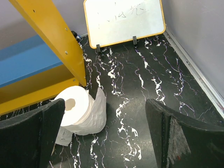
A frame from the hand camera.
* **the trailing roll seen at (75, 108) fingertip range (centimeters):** 21.3
